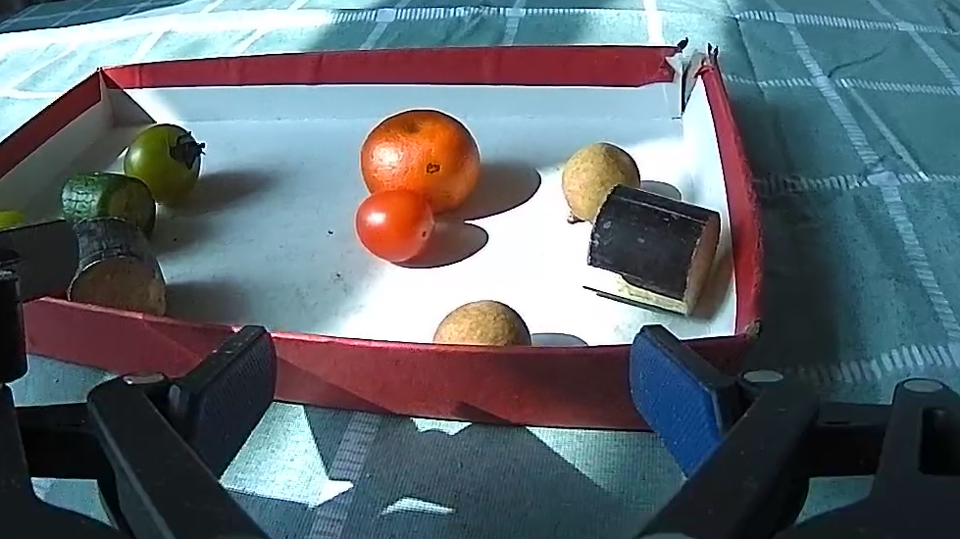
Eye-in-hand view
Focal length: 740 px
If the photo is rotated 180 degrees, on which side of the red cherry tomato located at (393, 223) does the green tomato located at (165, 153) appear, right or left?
right
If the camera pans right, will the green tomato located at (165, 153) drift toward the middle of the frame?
no
